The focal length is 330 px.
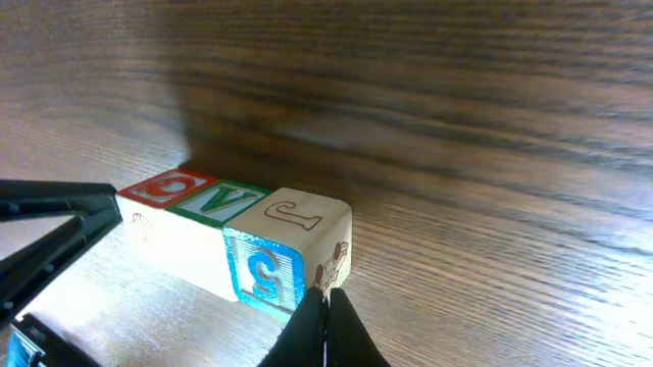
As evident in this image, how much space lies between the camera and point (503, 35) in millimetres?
73

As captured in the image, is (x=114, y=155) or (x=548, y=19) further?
(x=114, y=155)

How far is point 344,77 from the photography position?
9.6cm

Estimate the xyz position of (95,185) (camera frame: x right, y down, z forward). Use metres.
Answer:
(-0.091, 0.001, 0.131)

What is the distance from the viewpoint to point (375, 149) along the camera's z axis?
0.099m

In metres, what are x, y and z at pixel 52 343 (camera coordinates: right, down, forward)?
(-0.345, 0.205, 0.418)

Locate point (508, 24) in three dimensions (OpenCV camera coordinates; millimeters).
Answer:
(41, -35, 72)

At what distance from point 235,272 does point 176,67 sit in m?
0.083

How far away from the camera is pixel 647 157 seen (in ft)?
0.226

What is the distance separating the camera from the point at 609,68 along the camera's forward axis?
66mm

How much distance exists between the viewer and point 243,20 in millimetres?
106

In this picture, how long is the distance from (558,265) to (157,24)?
15.4cm

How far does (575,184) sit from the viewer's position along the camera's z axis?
0.077 m

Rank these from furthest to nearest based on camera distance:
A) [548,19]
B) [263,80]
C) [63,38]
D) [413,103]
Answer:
[63,38]
[263,80]
[413,103]
[548,19]

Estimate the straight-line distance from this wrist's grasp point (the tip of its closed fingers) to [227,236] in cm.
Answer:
3.5

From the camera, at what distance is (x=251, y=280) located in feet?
0.340

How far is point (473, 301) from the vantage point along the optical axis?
102 millimetres

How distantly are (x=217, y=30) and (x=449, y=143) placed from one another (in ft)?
0.277

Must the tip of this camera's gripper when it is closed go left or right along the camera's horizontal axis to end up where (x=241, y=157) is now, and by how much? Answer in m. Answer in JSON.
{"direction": "left", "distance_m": 0.032}

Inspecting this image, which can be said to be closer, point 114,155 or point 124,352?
point 114,155

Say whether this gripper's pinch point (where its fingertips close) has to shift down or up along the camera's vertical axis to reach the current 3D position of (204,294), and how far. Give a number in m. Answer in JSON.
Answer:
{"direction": "down", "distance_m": 0.028}

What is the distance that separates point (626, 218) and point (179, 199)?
0.429ft

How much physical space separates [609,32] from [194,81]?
0.403 ft

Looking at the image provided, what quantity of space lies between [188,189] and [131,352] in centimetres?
25.4

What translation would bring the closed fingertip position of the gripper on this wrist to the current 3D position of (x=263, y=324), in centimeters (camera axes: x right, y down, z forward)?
(-3.0, 3.7, 7.3)

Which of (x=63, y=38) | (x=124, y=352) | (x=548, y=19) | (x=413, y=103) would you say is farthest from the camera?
(x=124, y=352)

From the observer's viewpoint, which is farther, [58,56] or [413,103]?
[58,56]
